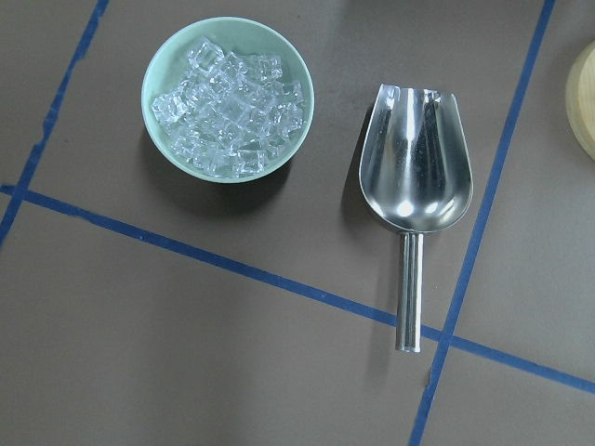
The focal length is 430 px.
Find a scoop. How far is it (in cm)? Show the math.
Pixel: (416, 183)
Edges: (415, 89), (415, 351)
Size in the image = 351 - 89 = 262 px
Actual size: about 23.6 cm
Depth = focal length * actual size / size in the image = 430 * 23.6 / 262 = 38.7 cm
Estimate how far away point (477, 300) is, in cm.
39.7
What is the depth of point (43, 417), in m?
0.361
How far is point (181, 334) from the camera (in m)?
0.375
